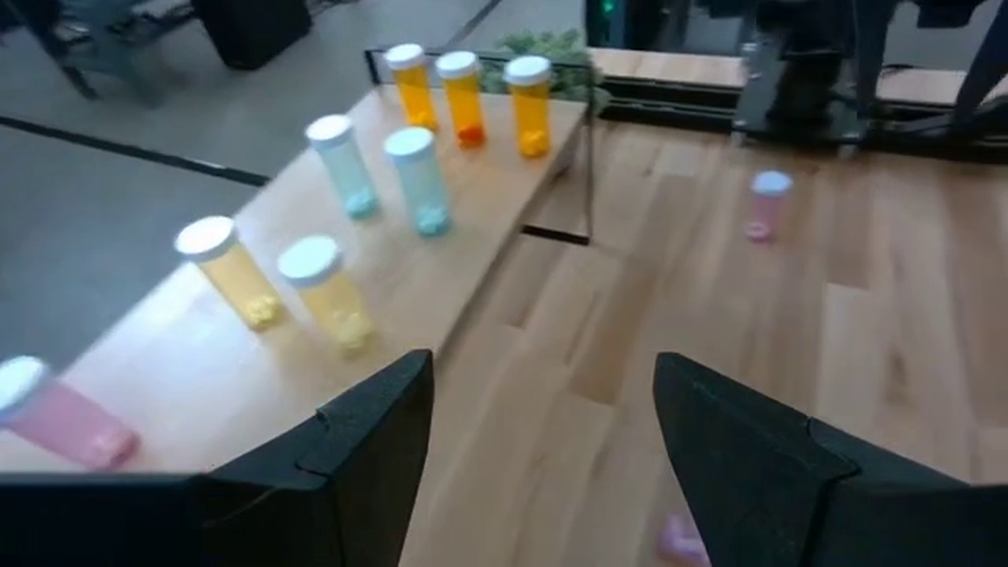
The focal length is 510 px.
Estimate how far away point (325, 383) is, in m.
0.252
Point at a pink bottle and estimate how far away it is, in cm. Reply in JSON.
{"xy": [54, 418], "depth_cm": 20.6}
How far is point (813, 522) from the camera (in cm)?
6.2
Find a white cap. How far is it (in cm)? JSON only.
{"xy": [309, 262], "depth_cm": 22.1}
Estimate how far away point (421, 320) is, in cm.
27.1
